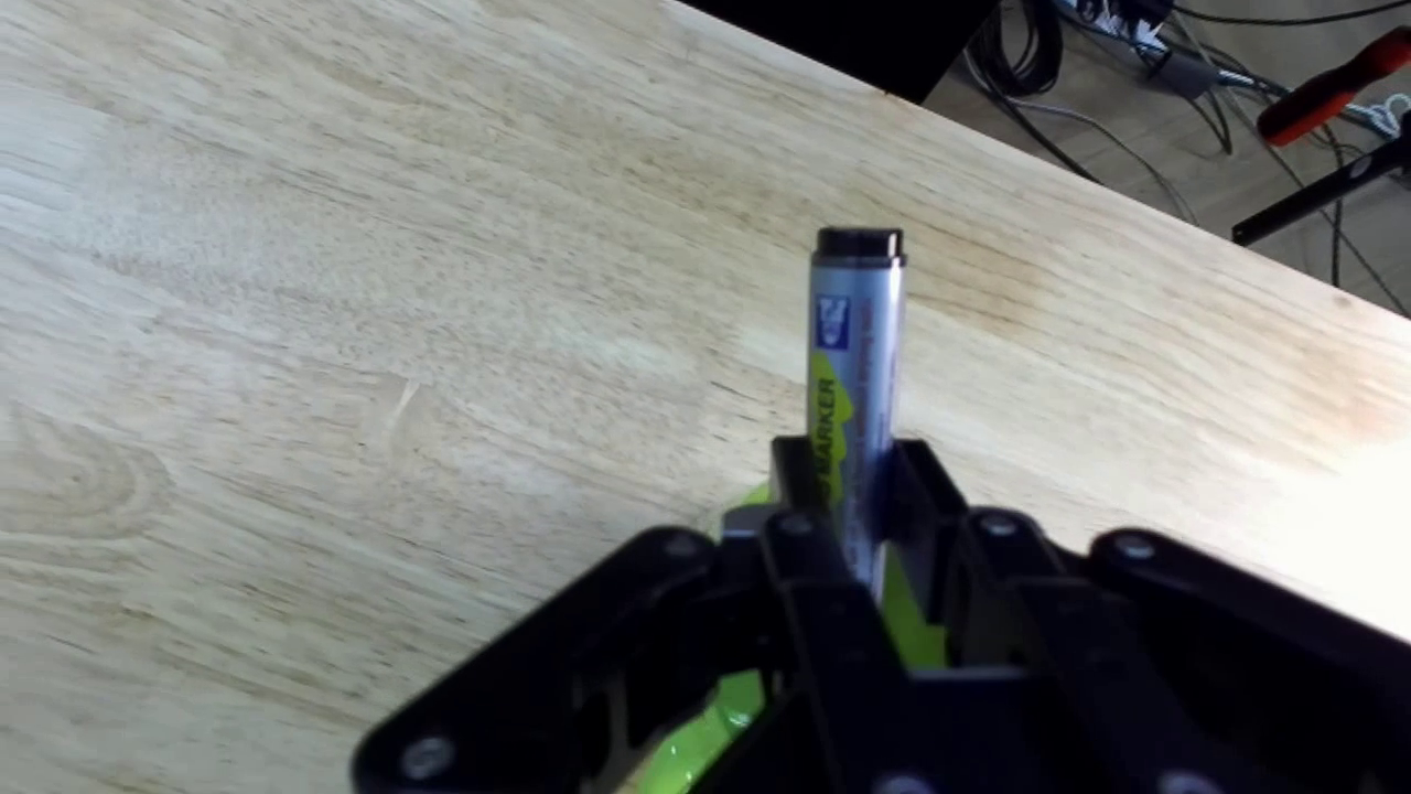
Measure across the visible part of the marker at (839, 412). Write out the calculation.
Physical size ≈ 1.7 cm
Edges: (807, 411), (891, 414)
Size in pixels = sqrt((891 - 807)^2 + (414 - 411)^2) = 84 px
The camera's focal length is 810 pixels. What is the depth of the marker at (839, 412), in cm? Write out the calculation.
Distance from the camera = focal length * physical size / size in pixels = 810 * 1.7 / 84 = 16.4 cm
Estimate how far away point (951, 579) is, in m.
0.133
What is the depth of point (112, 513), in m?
0.254
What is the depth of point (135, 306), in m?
0.269
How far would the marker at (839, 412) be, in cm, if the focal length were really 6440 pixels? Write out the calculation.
Distance from the camera = focal length * physical size / size in pixels = 6440 * 1.7 / 84 = 130.3 cm
